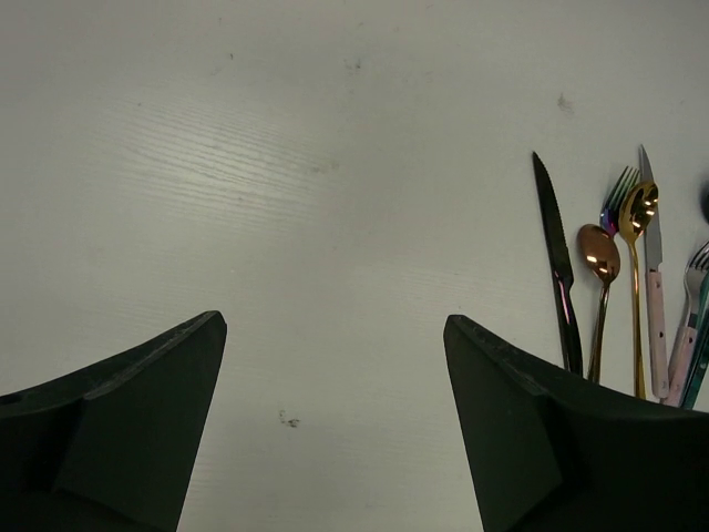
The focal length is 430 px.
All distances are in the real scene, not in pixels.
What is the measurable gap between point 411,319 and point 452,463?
4.69 inches

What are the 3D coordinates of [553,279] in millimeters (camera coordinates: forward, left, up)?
(371, -175, -6)

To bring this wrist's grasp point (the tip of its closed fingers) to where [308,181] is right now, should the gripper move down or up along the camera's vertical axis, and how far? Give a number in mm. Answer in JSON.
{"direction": "up", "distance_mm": 85}

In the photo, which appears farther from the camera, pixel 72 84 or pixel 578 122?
pixel 578 122

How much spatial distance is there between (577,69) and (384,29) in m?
0.19

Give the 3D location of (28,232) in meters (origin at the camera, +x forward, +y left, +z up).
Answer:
(0.273, 0.205, 0.026)

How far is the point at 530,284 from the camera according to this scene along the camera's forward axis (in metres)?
0.37

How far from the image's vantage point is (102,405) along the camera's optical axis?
0.255ft

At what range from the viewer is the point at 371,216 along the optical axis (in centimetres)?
33.2

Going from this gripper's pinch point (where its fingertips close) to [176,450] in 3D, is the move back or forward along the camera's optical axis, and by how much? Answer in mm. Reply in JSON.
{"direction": "back", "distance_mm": 38}

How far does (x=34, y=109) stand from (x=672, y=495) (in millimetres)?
357

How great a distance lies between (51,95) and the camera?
280 millimetres

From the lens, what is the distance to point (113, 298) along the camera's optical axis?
284mm

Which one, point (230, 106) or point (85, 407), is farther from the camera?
point (230, 106)

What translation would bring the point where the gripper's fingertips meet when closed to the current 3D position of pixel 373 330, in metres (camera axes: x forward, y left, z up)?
(0.179, -0.023, -0.027)

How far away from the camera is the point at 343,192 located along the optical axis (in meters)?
0.33

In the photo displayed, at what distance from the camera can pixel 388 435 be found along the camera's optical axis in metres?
0.33

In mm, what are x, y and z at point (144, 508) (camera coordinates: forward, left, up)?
(94, 45, -52)

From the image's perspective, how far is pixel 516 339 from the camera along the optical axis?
1.180ft

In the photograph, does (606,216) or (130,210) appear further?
(606,216)

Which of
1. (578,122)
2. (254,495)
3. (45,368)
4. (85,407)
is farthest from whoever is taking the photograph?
(578,122)

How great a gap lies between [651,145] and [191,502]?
1.629 ft

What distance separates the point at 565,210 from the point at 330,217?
212 mm

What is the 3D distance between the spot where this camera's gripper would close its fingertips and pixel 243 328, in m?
0.17

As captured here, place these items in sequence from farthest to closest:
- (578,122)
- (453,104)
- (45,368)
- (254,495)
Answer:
(578,122), (453,104), (254,495), (45,368)

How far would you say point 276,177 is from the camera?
31.5 cm

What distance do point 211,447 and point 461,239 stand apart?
24.3 cm
